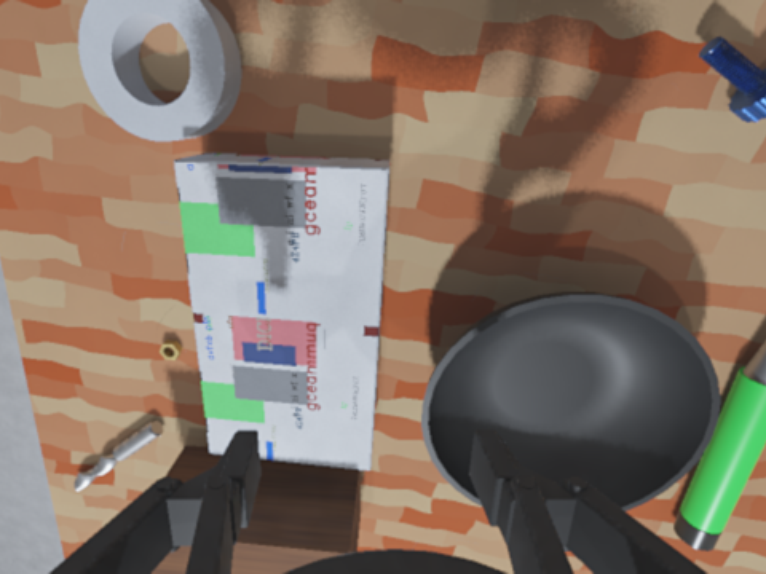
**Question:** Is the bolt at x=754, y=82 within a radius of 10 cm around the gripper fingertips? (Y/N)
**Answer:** N

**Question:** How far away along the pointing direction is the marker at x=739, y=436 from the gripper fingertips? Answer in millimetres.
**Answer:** approx. 39 mm

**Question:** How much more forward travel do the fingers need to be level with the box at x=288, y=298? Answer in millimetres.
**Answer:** approx. 46 mm

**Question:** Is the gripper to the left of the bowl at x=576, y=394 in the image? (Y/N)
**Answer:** Y

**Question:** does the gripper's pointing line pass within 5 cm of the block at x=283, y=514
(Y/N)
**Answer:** N

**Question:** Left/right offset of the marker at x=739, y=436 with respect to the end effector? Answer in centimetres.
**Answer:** 17.5 cm to the right

